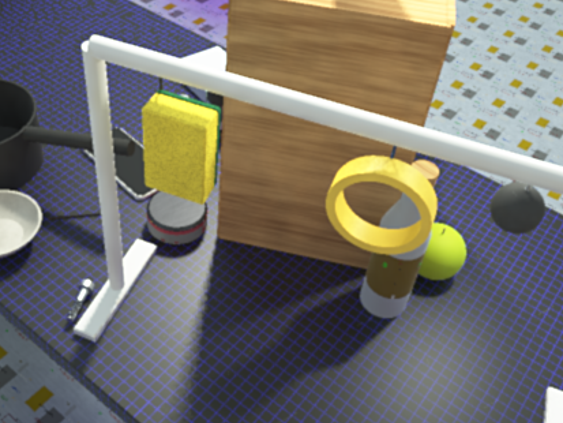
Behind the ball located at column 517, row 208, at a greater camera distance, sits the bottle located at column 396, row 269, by 26.8 cm.
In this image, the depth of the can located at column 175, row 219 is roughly 93.2 cm.
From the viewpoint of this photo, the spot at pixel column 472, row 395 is 83.4 cm away.
